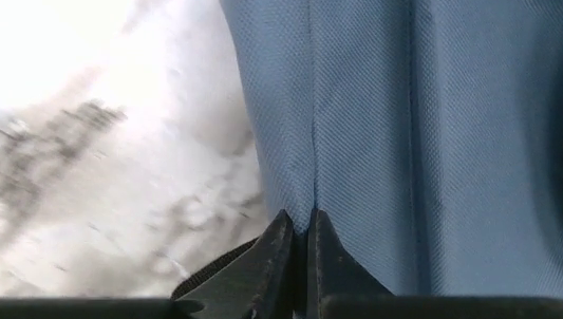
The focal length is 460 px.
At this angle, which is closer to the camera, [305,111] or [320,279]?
[320,279]

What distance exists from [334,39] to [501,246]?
0.12m

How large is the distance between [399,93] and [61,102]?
0.13 metres

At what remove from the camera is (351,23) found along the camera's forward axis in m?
0.16

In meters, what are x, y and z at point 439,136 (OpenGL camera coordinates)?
(0.062, 0.009, -0.174)

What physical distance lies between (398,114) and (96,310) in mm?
149

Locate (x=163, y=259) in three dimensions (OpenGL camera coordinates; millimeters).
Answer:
(-49, -41, -194)

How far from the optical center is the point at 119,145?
18.4 centimetres

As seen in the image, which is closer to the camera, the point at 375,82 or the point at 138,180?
the point at 375,82

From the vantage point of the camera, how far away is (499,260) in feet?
0.62

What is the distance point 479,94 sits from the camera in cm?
17.6

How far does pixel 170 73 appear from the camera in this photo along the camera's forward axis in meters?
0.18

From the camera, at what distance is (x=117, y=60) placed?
0.18m

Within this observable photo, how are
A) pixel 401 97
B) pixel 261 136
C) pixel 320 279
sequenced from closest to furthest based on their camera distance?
pixel 320 279
pixel 261 136
pixel 401 97

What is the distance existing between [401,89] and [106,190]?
0.12 m

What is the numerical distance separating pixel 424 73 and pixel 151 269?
13.5 centimetres

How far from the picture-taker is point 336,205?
0.16m

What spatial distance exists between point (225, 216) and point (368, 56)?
8.6 centimetres

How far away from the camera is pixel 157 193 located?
0.619 feet

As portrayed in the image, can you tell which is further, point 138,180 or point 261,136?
point 138,180

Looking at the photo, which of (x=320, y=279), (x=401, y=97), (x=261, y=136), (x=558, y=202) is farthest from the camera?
(x=558, y=202)

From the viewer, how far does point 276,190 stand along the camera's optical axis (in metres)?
0.15

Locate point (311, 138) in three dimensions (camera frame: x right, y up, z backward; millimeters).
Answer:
(10, 7, -151)
